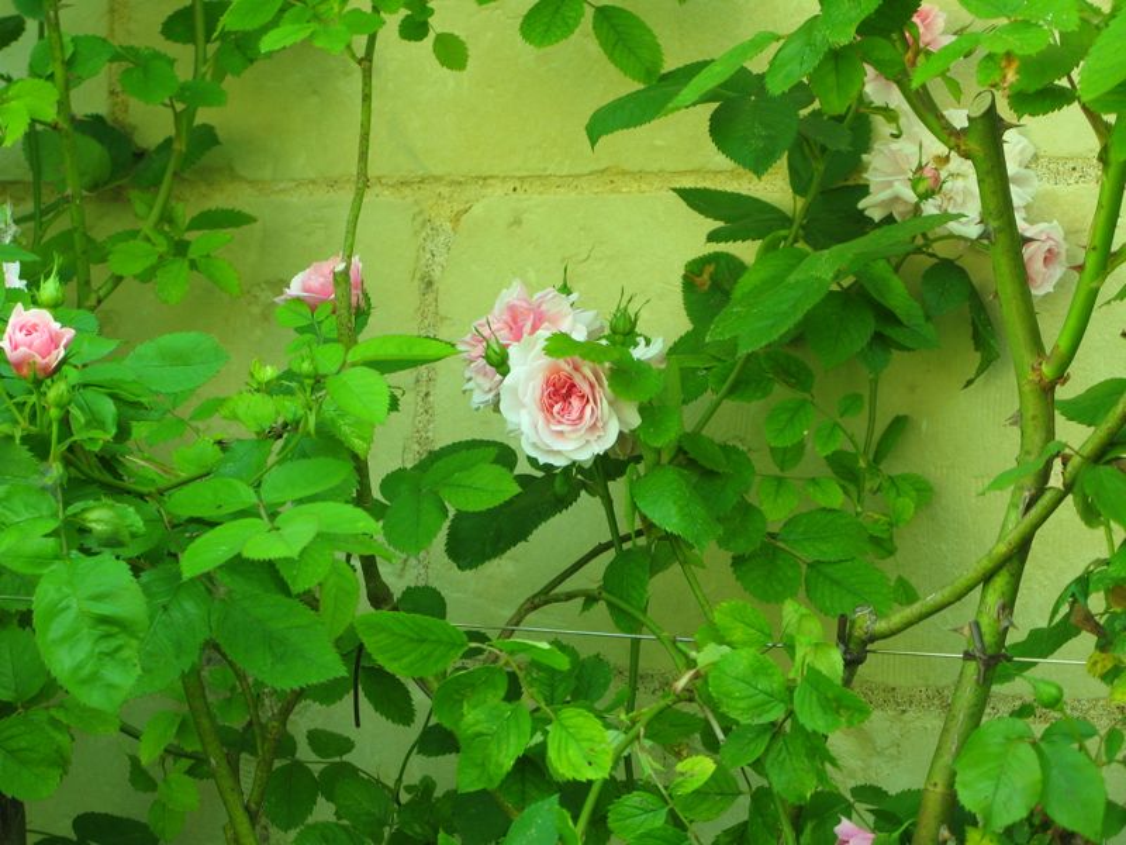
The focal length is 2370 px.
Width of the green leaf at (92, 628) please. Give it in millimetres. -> 49 mm
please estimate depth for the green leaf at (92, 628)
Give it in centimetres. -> 103.4 cm
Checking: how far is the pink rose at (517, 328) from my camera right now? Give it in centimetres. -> 132.2 cm
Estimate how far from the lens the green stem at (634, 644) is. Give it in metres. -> 1.376 m
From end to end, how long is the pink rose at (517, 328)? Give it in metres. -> 0.074 m
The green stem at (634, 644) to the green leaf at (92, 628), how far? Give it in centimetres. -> 42.4 cm
